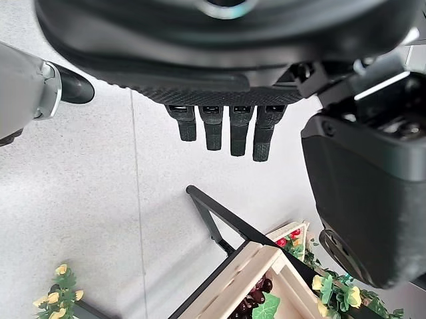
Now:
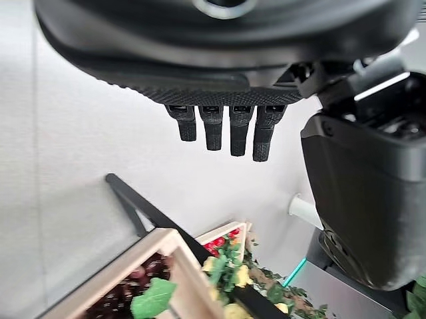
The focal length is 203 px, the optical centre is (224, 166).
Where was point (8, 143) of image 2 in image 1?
[118, 169]
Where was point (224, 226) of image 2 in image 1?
[284, 227]
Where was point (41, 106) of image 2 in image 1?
[139, 135]
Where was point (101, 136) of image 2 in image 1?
[182, 154]
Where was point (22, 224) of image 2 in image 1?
[129, 234]
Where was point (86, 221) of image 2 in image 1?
[173, 228]
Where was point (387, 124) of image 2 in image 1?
on the gripper
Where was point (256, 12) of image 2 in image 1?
on the gripper
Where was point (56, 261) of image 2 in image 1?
[152, 263]
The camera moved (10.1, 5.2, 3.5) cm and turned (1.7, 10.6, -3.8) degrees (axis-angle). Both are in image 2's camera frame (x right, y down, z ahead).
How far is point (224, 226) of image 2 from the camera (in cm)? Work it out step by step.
Same point in image 1: (284, 227)
Lens distortion: small
Without the rotation = (284, 227) rotated by (-1.7, -10.6, 3.8) degrees = (241, 234)
Disparity in x = 241 − 224 = 17 px
Pixels from centre = 241 − 224 = 17 px
Depth = (focal length × move right − pixels from centre × move ahead) ÷ disparity = (203 × 10.1 − 17 × 3.5) ÷ 17 = (2050.3 − 59.5) ÷ 17 = 1990.8 ÷ 17 = 117.1 cm
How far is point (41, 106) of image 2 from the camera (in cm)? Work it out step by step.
Same point in image 1: (139, 135)
Lens distortion: small
Without the rotation = (139, 135) rotated by (-1.7, -10.6, 3.8) degrees = (94, 131)
Disparity in x = 94 − 41 = 53 px
Pixels from centre = 94 − 224 = -130 px
Depth = (focal length × move right − pixels from centre × move ahead) ÷ disparity = (203 × 10.1 − (-130) × 3.5) ÷ 53 = (2050.3 − (-455)) ÷ 53 = 2505.3 ÷ 53 = 47.3 cm
